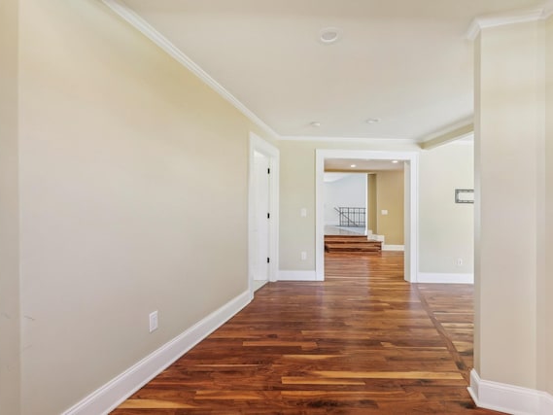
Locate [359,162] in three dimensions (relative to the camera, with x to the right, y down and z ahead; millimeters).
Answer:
(1944, -1061, 6609)

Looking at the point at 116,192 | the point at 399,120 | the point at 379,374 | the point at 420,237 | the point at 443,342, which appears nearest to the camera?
the point at 116,192

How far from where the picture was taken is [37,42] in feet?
3.72

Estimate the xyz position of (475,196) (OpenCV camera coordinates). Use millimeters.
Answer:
(1231, -66, 1758)

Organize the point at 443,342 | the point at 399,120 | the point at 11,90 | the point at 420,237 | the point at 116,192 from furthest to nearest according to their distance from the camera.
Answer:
the point at 420,237 > the point at 399,120 > the point at 443,342 > the point at 116,192 > the point at 11,90

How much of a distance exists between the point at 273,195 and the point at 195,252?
7.31ft

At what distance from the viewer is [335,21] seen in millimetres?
1653

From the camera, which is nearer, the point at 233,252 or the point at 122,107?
the point at 122,107

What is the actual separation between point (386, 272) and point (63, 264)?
5118 millimetres

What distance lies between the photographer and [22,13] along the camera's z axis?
108cm

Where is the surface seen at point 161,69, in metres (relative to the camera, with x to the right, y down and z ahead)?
(-0.80, -0.96, 1.87)

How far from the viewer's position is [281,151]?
4484 millimetres

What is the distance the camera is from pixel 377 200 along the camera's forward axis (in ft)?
28.0

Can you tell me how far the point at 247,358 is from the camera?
2143 millimetres

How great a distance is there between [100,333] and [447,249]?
15.9 feet

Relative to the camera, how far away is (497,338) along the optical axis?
1656 millimetres

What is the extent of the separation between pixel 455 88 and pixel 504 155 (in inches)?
50.6

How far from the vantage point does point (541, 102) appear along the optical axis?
1.61 metres

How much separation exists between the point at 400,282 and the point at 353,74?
3.51m

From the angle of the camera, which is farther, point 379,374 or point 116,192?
point 379,374

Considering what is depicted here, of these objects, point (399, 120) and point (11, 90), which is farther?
point (399, 120)

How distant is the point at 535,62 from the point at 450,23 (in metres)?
0.52

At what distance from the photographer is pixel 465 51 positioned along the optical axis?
1.96 m
